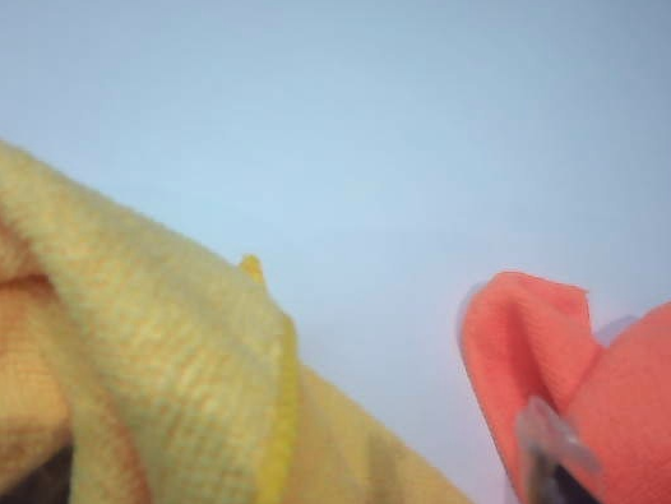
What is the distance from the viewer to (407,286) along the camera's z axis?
0.710 feet

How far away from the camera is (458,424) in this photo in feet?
0.638

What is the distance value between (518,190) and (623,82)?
0.522 feet

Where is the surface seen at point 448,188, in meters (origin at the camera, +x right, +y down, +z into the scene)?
(0.050, -0.028, 0.253)

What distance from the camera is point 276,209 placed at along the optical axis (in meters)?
0.212

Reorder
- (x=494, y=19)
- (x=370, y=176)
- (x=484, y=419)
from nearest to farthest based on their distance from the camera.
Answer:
(x=484, y=419) < (x=370, y=176) < (x=494, y=19)

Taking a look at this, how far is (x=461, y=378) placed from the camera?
0.204m

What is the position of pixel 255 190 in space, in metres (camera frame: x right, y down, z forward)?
(-0.029, -0.023, 0.213)

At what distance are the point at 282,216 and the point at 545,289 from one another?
0.101 m

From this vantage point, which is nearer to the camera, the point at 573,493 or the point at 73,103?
the point at 573,493

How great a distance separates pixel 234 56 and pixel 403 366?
146mm

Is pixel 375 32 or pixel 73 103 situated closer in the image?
pixel 73 103

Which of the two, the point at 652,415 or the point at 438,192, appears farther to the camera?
the point at 438,192

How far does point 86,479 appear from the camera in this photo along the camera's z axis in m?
0.083

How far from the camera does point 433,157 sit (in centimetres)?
26.0

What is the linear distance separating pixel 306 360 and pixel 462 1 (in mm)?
255

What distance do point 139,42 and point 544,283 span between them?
0.595ft

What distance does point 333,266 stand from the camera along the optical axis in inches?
8.22

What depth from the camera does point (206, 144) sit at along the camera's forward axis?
0.708ft

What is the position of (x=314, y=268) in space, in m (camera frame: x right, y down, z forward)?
(-0.007, 0.006, 0.205)

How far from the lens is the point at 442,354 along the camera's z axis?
0.206 meters

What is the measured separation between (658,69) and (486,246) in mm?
256

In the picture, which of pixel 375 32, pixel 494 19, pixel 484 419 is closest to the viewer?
pixel 484 419
